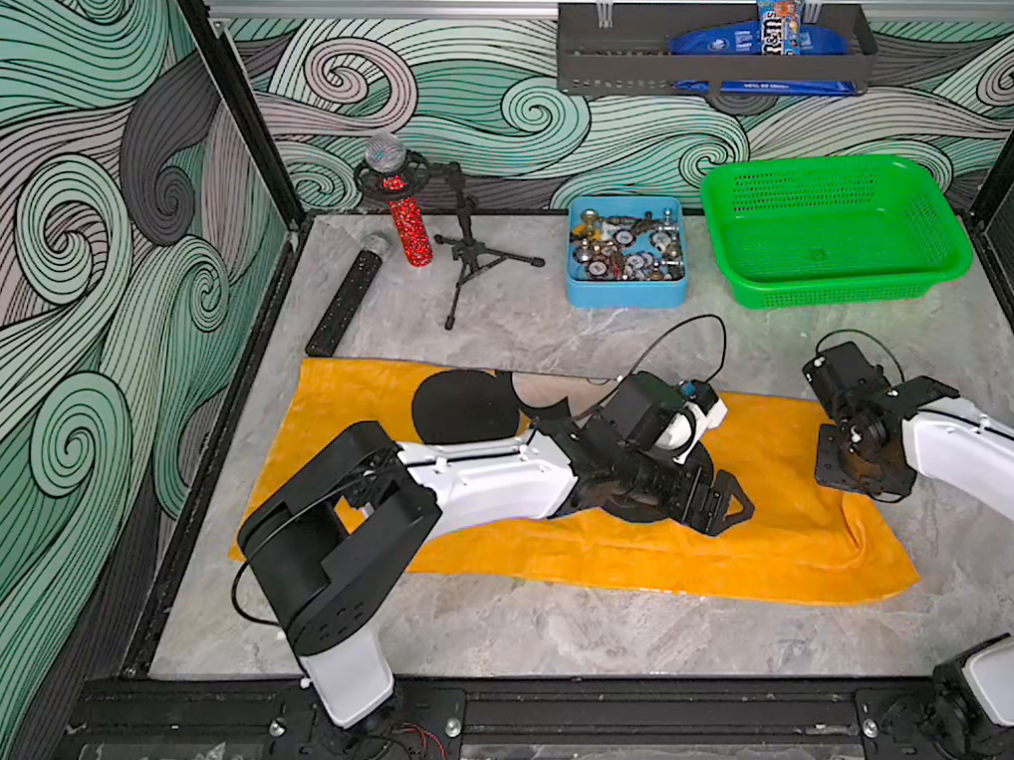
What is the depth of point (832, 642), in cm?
80.5
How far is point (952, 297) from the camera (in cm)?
113.0
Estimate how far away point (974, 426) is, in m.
0.582
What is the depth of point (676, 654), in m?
0.799
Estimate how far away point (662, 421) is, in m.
0.708
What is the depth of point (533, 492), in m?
0.598
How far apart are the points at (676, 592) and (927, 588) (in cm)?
29.4
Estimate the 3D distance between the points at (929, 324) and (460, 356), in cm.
70.1
